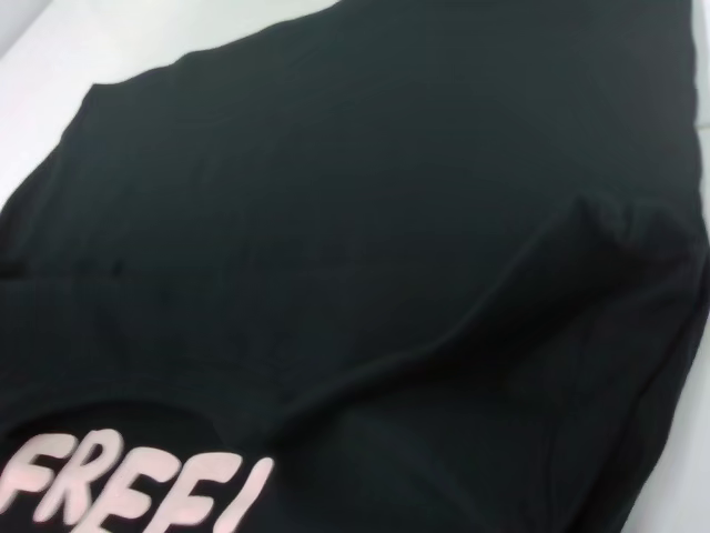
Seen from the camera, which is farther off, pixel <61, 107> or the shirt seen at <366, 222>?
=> pixel <61, 107>
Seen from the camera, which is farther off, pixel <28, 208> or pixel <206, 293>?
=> pixel <28, 208>
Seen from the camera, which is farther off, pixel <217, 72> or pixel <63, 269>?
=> pixel <217, 72>
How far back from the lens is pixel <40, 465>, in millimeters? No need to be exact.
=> 350 millimeters
